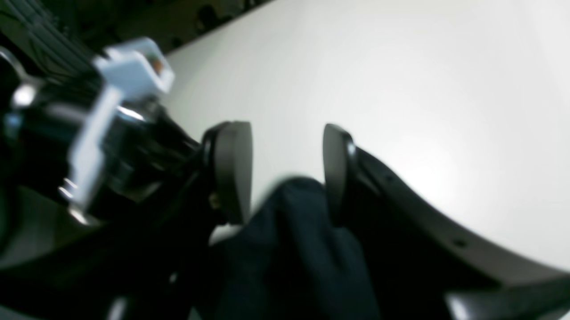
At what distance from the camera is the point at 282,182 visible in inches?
9.64

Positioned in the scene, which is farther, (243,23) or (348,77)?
(243,23)

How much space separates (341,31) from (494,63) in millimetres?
172

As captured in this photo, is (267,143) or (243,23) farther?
(243,23)

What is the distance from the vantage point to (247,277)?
0.694 ft

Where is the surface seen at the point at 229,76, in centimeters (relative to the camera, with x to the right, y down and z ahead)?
(-7.7, -11.5, 33.2)

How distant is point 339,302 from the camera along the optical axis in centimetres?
18.9

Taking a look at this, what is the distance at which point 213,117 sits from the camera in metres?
0.30

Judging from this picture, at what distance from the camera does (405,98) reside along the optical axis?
0.26 meters

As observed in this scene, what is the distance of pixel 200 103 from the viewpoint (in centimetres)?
32.1

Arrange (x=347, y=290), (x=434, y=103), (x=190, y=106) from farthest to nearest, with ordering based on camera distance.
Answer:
(x=190, y=106)
(x=434, y=103)
(x=347, y=290)

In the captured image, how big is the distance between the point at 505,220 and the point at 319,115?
0.606 ft

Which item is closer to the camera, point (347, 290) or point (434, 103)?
point (347, 290)

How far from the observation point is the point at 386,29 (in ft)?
1.00

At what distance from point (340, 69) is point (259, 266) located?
23.4 cm

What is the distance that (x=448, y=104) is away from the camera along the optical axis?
0.24 metres

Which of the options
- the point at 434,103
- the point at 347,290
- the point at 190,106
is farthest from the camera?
the point at 190,106

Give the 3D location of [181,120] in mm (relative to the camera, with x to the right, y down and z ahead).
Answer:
(-135, -52, 315)

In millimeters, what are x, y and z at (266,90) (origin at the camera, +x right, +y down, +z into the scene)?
(-24, -87, 305)

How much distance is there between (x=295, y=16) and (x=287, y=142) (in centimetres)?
20.9

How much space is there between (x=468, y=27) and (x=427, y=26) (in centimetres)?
4.2

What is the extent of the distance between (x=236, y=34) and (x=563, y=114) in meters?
0.39

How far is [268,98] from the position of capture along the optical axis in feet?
0.98
